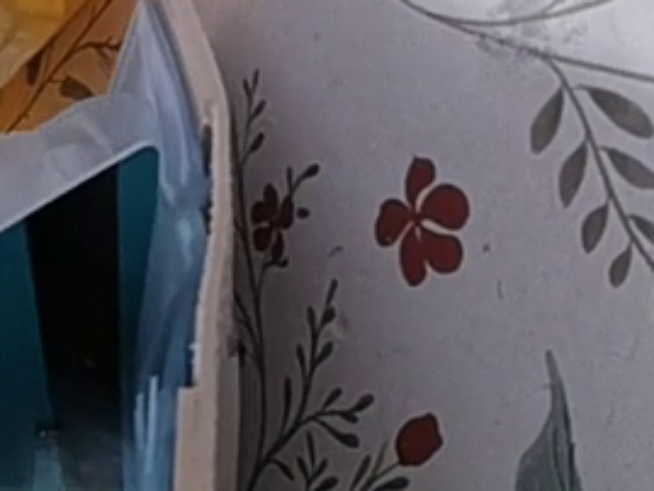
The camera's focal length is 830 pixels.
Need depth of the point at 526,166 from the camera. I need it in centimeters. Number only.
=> 9.6
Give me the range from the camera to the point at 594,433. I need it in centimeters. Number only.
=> 8.8
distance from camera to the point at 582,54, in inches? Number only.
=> 3.5
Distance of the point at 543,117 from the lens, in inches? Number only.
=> 3.7
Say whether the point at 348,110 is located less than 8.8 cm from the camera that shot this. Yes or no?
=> no
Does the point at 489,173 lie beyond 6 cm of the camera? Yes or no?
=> yes
